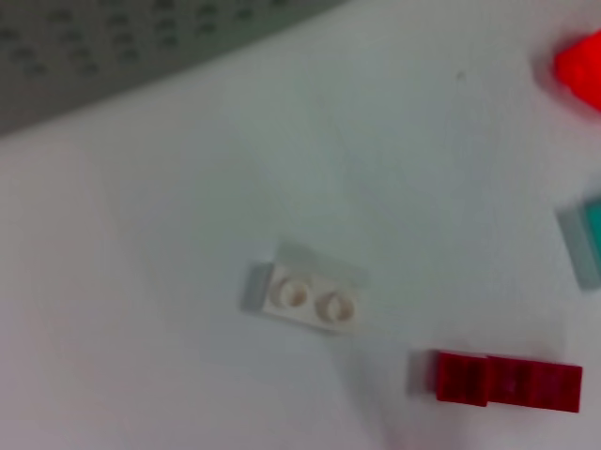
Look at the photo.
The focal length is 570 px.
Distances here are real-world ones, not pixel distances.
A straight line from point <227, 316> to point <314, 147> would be six centimetres long.
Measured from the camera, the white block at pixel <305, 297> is eighteen centimetres away.
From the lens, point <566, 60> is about twenty centimetres away.
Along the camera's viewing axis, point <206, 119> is eighteen centimetres out.
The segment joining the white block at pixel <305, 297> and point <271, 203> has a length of three centimetres.
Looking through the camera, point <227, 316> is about eighteen centimetres away.
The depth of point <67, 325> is seventeen centimetres.
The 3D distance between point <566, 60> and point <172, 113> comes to fourteen centimetres.
